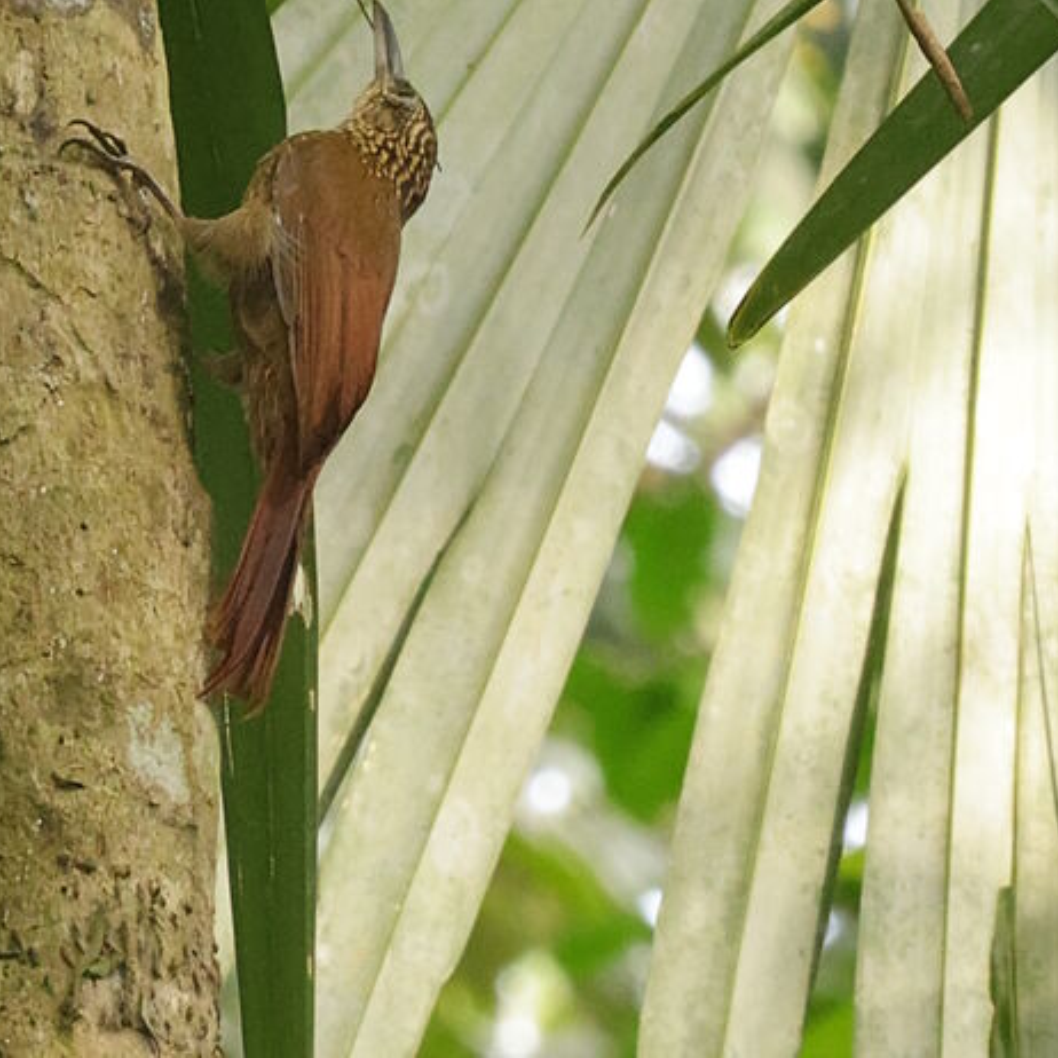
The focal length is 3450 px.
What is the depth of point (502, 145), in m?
1.028
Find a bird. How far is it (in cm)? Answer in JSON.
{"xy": [303, 319], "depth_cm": 105.9}
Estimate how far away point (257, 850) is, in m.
0.780
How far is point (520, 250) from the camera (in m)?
0.993
